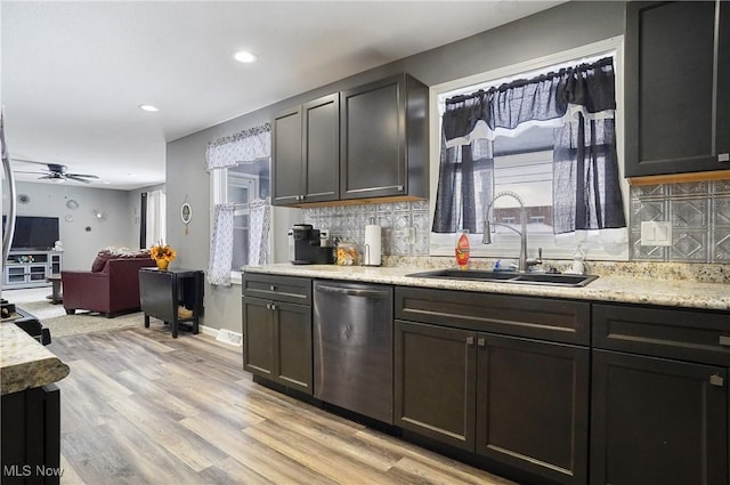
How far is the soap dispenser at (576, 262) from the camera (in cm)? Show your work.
Edges: (580, 245), (571, 273)
Real size: about 16.4 cm
Apparent size = sqrt((580 - 571)^2 + (273 - 245)^2) = 29 px
Focal length: about 400 px
Distance = focal length * real size / apparent size = 400 * 16.4 / 29 = 226.2 cm
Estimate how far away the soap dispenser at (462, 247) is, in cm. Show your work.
Edges: (463, 231), (462, 268)
Real size: about 23.5 cm
Apparent size = sqrt((463 - 462)^2 + (268 - 231)^2) = 37 px
Distance = focal length * real size / apparent size = 400 * 23.5 / 37 = 254.1 cm
